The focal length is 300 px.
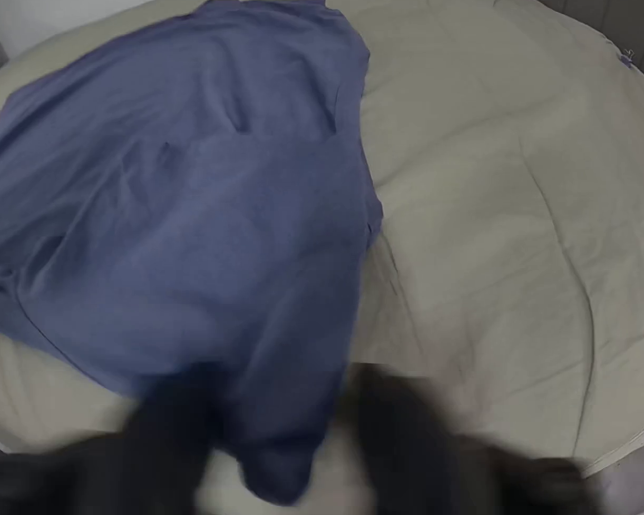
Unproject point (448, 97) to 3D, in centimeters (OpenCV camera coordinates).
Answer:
(11.4, -13.6, 22.2)

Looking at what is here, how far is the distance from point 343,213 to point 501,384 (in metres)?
0.12

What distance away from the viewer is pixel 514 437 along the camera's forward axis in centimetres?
11.0

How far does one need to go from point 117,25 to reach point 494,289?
2.891 feet

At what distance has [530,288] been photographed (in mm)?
143

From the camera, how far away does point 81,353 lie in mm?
127

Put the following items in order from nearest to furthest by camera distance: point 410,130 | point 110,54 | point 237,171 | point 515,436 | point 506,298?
point 515,436 < point 506,298 < point 237,171 < point 410,130 < point 110,54

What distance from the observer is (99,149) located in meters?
0.19

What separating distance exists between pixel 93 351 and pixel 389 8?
53.9 cm

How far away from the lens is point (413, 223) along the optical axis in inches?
6.40

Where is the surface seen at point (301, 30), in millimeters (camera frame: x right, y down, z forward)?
(-16, -235, 252)

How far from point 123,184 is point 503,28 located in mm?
555

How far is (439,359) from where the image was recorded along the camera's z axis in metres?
0.13

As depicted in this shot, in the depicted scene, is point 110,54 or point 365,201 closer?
point 365,201

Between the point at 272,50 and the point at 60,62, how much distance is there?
1.842 ft

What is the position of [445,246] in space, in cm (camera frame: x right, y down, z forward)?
(6.8, -0.5, 15.6)

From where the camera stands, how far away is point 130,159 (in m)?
0.18

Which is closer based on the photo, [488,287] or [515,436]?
[515,436]

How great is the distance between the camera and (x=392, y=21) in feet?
1.03

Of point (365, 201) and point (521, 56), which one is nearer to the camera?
point (365, 201)

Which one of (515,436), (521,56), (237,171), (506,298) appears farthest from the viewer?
(521,56)

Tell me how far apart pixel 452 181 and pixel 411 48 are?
0.669 ft

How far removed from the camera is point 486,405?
118mm
